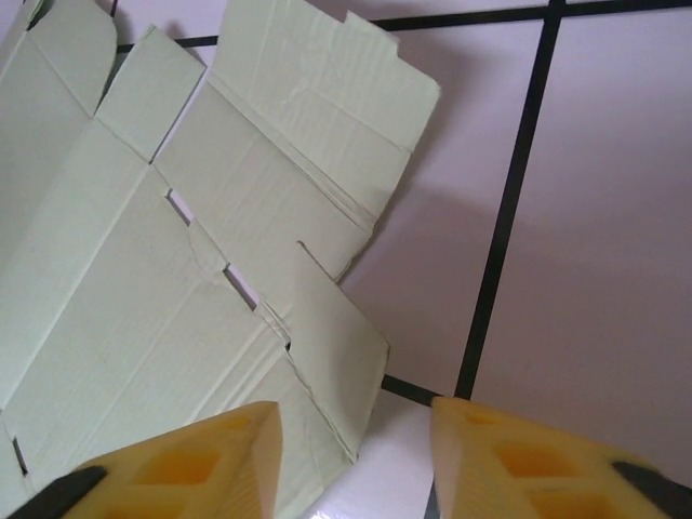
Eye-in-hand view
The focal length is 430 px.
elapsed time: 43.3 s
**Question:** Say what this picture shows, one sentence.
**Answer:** An unfolded, flattened cardboard box lies on a pale pinkish tiled surface with dark lines, with two yellow-orange gripper fingers at the bottom edge.

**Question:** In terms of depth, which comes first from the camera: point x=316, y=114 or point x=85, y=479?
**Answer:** Point x=85, y=479

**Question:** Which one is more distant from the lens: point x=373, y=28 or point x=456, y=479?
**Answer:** Point x=373, y=28

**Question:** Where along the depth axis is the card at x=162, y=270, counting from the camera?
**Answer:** Roughly 16.3 centimeters

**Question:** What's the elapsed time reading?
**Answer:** The elapsed time is 43.3 s.

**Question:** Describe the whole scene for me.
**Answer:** The camera looks down at a light pinkish surface divided by black lines, like floor tiles. A flattened greyish-beige box with creases, slots and torn edges covers much of the left side, while the right side is mostly bare. Two yellow-orange gripper fingers poke in from the bottom.

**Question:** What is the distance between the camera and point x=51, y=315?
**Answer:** Roughly 19.8 centimeters

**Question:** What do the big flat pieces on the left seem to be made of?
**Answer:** Corrugated cardboard

